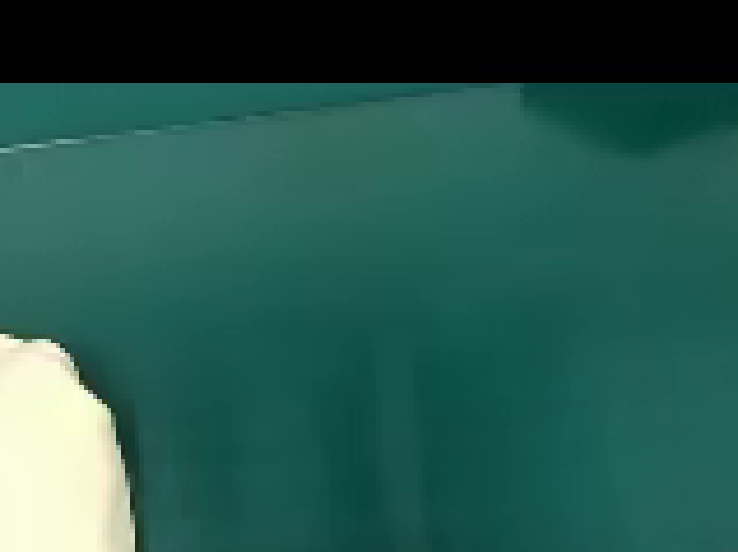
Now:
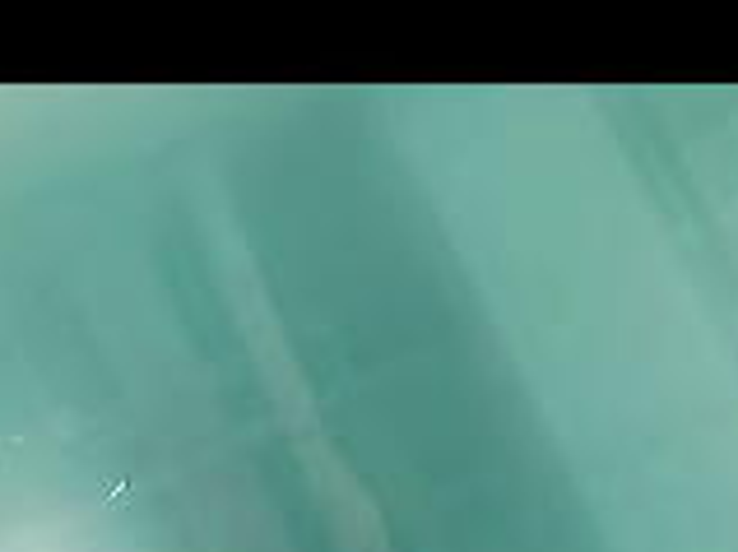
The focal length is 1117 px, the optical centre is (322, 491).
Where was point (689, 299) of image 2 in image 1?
out of view
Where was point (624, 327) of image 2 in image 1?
out of view
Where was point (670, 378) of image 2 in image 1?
out of view
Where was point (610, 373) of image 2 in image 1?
out of view
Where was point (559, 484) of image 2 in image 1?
out of view
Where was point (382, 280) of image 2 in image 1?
out of view
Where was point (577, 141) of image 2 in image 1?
out of view
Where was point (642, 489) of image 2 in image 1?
out of view
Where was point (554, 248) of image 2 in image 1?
out of view
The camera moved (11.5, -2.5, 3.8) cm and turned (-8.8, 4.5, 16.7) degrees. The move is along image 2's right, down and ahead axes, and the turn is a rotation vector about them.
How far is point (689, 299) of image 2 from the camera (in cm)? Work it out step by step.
In image 1: out of view, so can't triangulate
Estimated depth ~ 45.1 cm
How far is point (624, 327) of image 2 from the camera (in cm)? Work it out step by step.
In image 1: out of view, so can't triangulate
Estimated depth ~ 44.8 cm
